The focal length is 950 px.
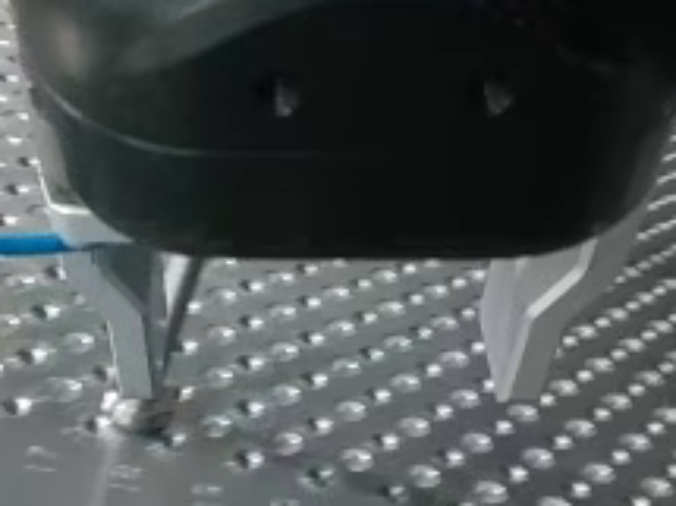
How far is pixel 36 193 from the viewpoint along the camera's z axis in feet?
1.011

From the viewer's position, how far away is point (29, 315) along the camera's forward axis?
0.838ft

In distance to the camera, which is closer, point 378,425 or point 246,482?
point 246,482

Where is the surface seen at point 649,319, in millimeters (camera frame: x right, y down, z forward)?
(124, 27, 395)

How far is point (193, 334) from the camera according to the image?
27.5 cm

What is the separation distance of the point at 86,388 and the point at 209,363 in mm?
39

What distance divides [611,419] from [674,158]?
30.9 centimetres

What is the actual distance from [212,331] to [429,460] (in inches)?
2.89

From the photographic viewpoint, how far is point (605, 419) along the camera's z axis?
323 mm

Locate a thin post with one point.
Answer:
(180, 287)

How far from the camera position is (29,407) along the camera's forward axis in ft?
0.746

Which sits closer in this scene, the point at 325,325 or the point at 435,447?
the point at 435,447

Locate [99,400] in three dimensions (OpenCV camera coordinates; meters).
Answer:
(-0.061, 0.038, 0.237)

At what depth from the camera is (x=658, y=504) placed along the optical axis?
29.1 centimetres

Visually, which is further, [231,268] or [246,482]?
[231,268]

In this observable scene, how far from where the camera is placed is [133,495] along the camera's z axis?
0.709 feet

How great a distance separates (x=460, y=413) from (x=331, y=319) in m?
0.051

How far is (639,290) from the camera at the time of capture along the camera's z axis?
41.5 centimetres
